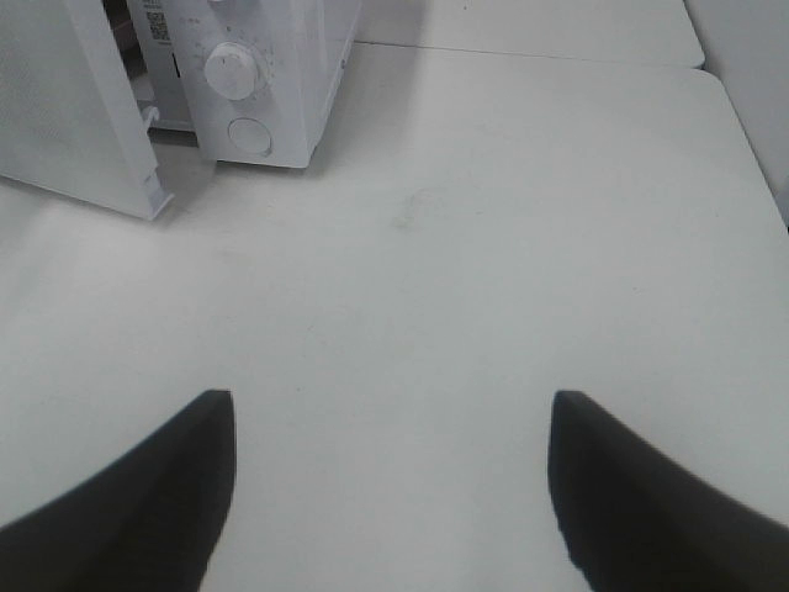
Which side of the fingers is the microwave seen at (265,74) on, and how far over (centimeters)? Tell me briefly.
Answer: Looks like 8.8 cm to the left.
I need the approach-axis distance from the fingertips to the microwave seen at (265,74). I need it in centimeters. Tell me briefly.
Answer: Approximately 38.2 cm.
